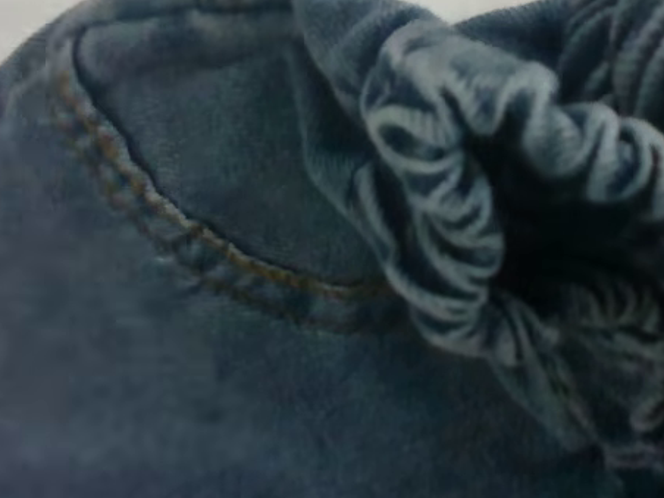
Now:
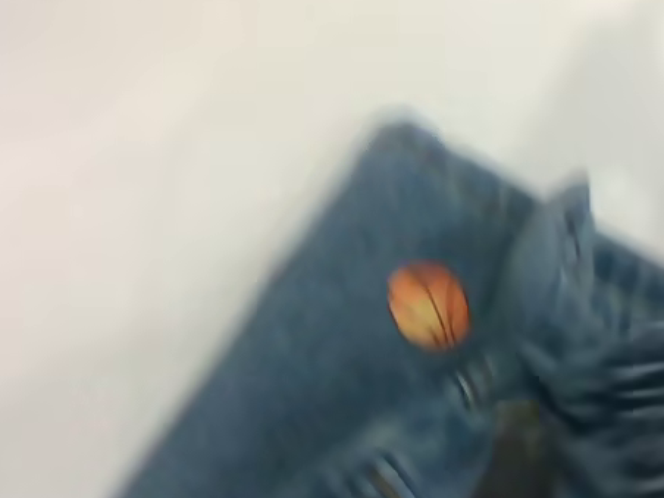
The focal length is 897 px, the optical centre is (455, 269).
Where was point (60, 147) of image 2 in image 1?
out of view
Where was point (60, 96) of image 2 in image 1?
out of view
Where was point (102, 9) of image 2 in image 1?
out of view
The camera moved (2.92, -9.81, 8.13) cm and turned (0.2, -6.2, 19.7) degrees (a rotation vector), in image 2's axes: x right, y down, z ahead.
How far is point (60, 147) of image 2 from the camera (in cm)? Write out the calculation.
Match in image 1: out of view, so can't triangulate
Estimated depth ≈ 31.6 cm
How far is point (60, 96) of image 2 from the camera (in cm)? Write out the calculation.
Match in image 1: out of view, so can't triangulate
Estimated depth ≈ 32.3 cm
